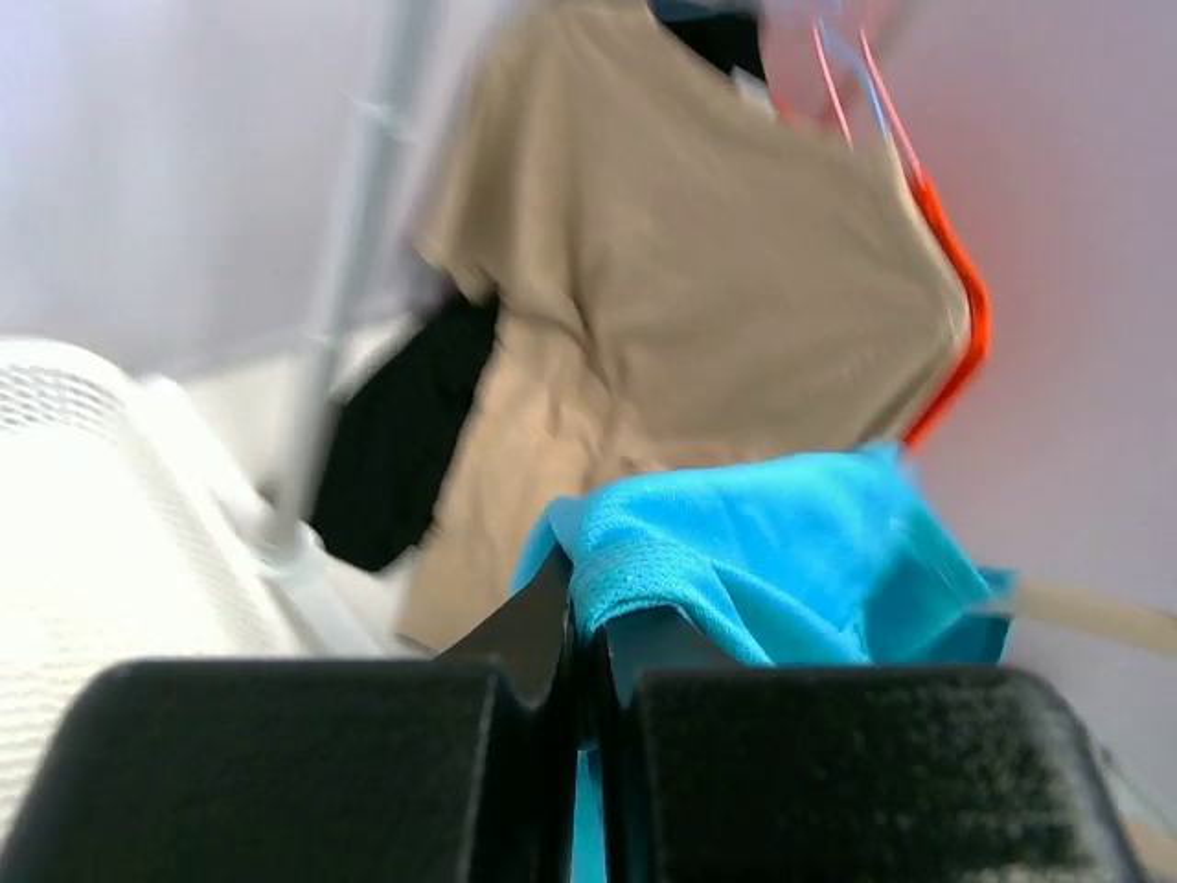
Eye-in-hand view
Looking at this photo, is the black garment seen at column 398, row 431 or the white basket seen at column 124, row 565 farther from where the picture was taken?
The black garment is further away.

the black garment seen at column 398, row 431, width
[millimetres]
Just about 104 millimetres.

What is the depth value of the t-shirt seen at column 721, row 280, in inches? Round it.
That's 23 inches.

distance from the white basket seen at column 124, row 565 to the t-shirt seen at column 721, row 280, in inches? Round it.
That's roughly 19 inches.

